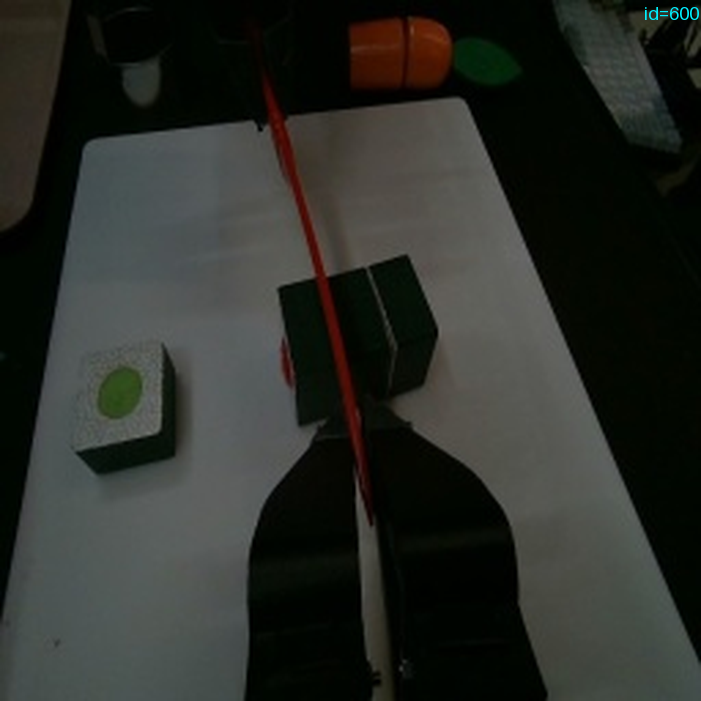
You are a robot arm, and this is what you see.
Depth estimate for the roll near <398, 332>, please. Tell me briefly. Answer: Somewhere near 18.4 cm.
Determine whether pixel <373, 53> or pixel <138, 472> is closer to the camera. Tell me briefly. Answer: Looks like pixel <138, 472>.
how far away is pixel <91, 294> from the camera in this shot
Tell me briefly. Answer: Maybe 23.9 cm.
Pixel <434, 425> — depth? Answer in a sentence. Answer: I'd say 20.8 cm.
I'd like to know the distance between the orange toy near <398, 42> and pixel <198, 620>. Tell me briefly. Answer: Close to 31.6 cm.
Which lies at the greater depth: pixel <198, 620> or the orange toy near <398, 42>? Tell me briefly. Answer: the orange toy near <398, 42>
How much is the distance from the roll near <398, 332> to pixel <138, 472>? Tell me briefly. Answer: About 12.9 cm.
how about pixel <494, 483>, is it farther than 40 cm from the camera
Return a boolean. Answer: False
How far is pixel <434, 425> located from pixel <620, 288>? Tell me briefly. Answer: About 14.3 cm apart.
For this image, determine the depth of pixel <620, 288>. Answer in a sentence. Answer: It's 25.4 cm away.
